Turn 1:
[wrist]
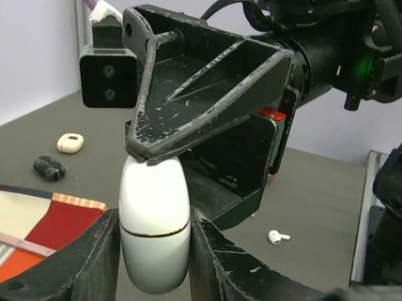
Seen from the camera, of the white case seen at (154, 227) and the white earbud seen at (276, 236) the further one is the white earbud.
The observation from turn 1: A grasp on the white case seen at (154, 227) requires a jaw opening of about twenty-two millimetres.
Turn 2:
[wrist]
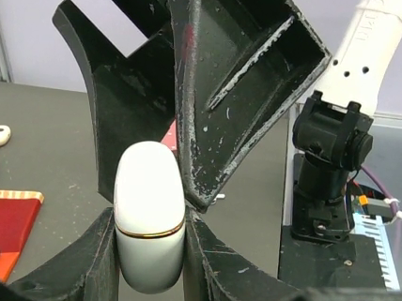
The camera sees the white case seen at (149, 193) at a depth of one hundred sixteen millimetres.
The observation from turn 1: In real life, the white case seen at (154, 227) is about forty-three millimetres long.
